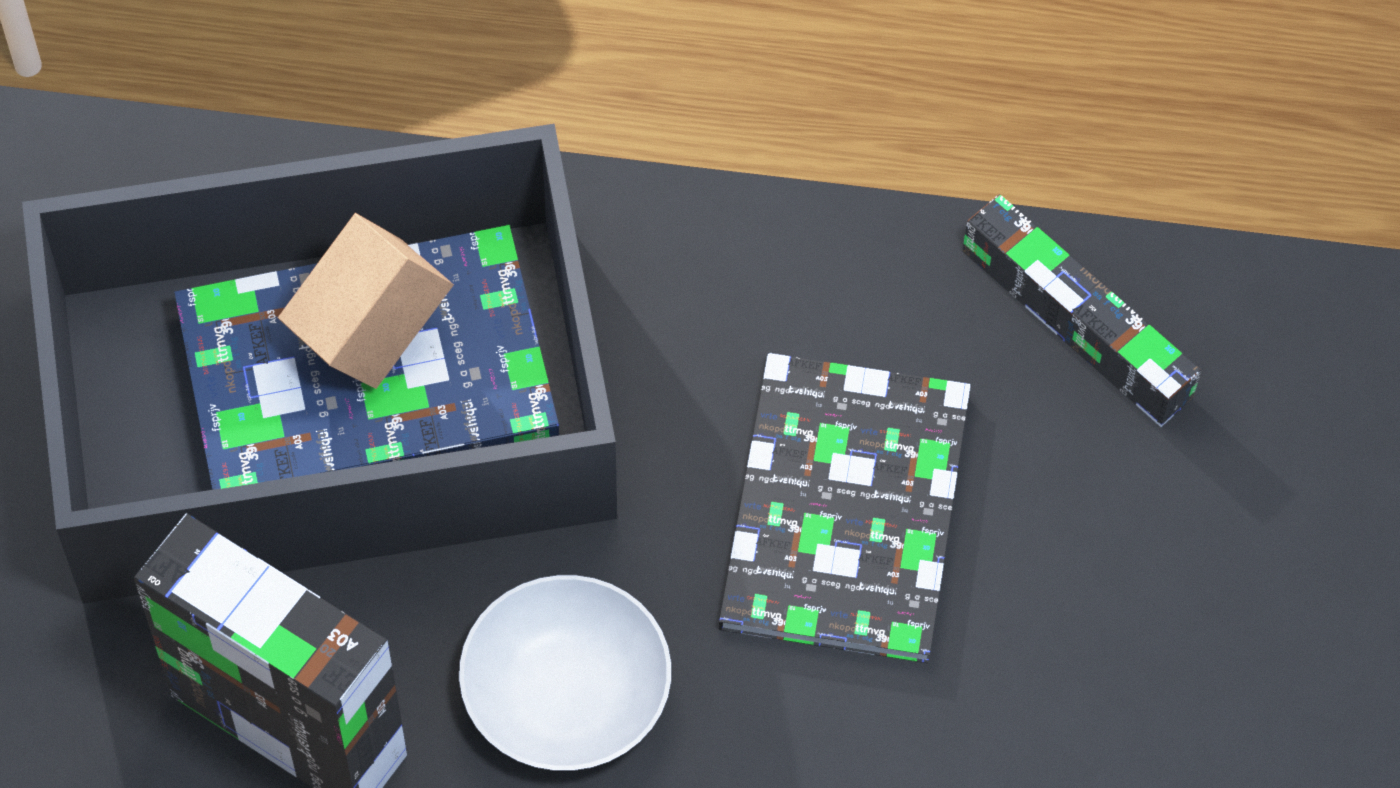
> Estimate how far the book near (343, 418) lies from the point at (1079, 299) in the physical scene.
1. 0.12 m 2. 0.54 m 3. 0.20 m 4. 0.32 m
2
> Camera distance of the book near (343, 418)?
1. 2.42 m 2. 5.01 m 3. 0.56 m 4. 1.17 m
1
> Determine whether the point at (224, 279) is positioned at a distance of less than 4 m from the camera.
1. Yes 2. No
1
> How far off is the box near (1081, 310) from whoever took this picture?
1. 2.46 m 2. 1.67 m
1
